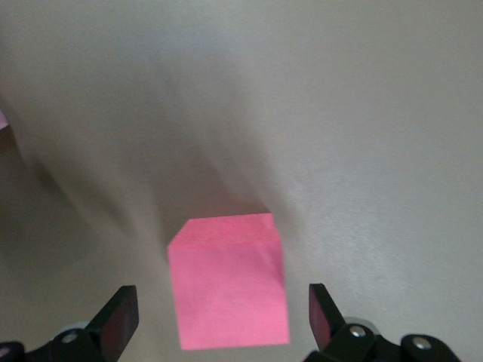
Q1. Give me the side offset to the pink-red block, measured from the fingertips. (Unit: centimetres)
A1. Right: 0.4 cm

